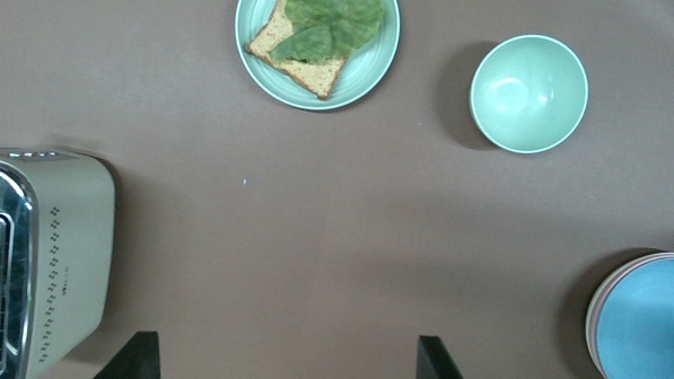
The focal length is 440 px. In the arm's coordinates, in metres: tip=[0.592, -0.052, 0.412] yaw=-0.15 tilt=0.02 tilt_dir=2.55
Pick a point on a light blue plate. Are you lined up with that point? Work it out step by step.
Light blue plate: pixel (369, 64)
Where the gripper would land: (315, 216)
Gap right in the image ~ 0.072 m
Gap up in the image ~ 0.191 m
Image right, in the arm's axes = (cos(yaw), sin(yaw)) = (cos(-0.15), sin(-0.15)) = (0.989, -0.149)
Image up, in the arm's axes = (-sin(yaw), cos(yaw)) = (0.149, 0.989)
Move = gap right * image right + gap up * image up = 0.072 * (0.989, -0.149) + 0.191 * (0.149, 0.989) = (0.100, 0.178) m
New position = tip + move = (0.592, -0.052) + (0.100, 0.178) = (0.692, 0.126) m
Length of the move = sqrt(0.100**2 + 0.178**2) = 0.204 m
Lined up (within 0.02 m)? 0.204 >= 0.02, so no
